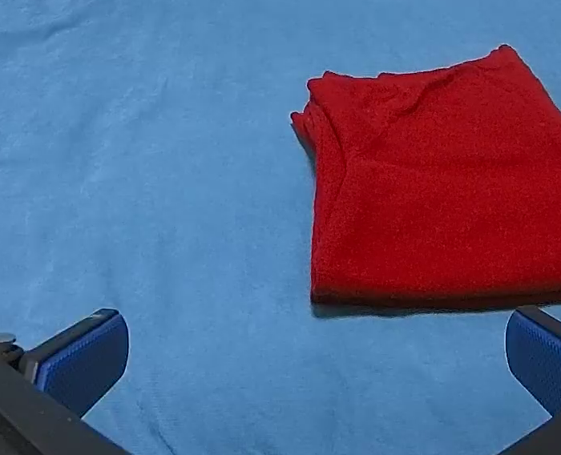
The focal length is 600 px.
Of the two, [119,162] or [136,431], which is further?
[119,162]

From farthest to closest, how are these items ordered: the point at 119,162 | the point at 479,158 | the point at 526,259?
1. the point at 119,162
2. the point at 479,158
3. the point at 526,259

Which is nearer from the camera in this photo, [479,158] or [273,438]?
[273,438]

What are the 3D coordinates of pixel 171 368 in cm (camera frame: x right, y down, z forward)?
(-6.5, 8.3, 34.3)

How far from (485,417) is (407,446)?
0.05 m

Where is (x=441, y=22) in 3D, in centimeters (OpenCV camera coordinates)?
(18.5, -23.7, 64.2)

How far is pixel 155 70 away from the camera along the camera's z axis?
57.9 cm

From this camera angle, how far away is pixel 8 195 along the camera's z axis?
18.00 inches

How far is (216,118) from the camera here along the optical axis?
0.52 metres

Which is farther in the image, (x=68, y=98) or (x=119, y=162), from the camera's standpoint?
(x=68, y=98)

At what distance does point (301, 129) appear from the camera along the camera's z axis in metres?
0.47

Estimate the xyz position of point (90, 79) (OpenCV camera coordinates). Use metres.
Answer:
(-0.195, -0.147, 0.572)

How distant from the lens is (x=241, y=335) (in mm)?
356

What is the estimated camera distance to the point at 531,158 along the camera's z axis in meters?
0.41

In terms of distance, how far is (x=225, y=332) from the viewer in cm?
35.9

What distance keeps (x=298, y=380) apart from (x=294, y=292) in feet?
0.21

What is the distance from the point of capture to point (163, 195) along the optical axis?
17.68 inches

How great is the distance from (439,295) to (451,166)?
4.18 inches

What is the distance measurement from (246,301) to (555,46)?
0.47 metres

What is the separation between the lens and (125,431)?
0.32 meters

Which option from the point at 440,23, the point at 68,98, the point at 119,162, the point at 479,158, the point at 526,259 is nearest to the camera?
the point at 526,259

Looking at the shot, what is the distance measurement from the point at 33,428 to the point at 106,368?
0.200 feet

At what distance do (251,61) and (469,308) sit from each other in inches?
13.71
